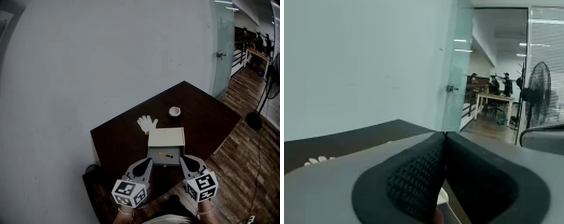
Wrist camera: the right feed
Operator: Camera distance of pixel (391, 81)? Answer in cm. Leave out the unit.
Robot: 116.7
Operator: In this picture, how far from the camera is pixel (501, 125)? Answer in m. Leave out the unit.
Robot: 4.467
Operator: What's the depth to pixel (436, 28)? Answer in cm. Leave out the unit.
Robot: 153.8
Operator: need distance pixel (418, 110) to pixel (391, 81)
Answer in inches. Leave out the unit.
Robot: 20.5
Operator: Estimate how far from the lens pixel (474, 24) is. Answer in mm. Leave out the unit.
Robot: 2813
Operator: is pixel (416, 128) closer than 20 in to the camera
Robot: No.
